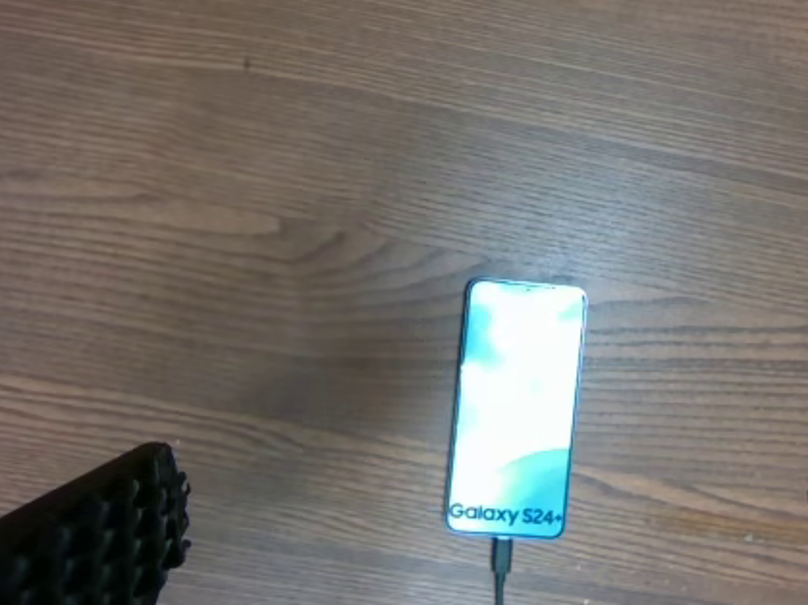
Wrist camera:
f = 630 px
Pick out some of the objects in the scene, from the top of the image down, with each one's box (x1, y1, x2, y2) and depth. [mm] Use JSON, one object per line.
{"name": "smartphone", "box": [445, 279, 588, 538], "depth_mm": 392}
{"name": "black cable", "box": [492, 538, 513, 605], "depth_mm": 391}

